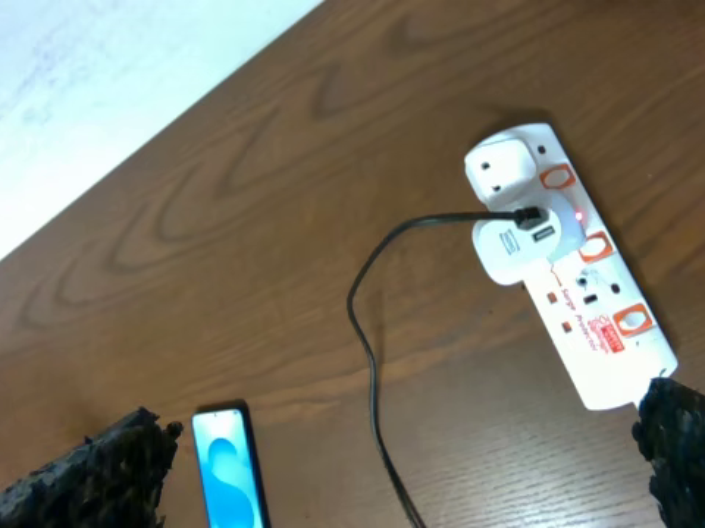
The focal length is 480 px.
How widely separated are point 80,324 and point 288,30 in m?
0.444

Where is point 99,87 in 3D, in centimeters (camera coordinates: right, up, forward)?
(-23.7, 16.6, 46.0)

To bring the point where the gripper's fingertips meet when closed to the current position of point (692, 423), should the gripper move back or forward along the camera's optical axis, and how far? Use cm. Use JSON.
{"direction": "back", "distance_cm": 2.1}

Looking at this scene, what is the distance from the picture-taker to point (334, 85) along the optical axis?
44.4 centimetres

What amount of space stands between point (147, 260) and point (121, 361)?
0.128 meters

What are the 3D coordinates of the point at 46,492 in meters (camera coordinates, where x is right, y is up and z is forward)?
(-0.042, -0.032, 0.069)

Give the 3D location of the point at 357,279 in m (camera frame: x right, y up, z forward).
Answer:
(0.005, -0.014, 0.429)

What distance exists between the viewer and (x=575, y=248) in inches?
11.78

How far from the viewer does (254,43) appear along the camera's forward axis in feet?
1.558

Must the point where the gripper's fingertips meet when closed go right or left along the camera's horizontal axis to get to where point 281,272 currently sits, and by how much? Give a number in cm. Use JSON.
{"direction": "left", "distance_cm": 7.5}

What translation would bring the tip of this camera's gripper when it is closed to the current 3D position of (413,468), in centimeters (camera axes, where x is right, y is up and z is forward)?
(4.6, -13.9, 30.6)

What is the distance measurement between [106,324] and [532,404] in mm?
500

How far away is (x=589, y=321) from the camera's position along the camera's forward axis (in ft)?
1.025

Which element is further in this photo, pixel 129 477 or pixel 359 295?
pixel 359 295

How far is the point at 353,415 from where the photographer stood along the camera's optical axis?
43.0cm

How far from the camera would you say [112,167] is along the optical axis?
592 millimetres

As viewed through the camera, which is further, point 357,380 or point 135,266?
point 135,266

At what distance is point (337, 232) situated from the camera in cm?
44.1

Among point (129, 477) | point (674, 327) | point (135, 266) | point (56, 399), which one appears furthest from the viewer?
point (56, 399)

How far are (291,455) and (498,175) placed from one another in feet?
1.056

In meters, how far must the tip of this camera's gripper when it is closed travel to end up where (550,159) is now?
0.291

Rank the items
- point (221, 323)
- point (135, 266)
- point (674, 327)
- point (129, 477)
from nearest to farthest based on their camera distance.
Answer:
point (129, 477) → point (674, 327) → point (221, 323) → point (135, 266)

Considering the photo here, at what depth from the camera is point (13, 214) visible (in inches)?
24.22

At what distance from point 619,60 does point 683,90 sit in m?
0.048

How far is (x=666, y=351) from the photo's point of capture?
29.6cm

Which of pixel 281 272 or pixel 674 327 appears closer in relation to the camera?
pixel 674 327

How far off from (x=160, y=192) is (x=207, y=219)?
0.262ft
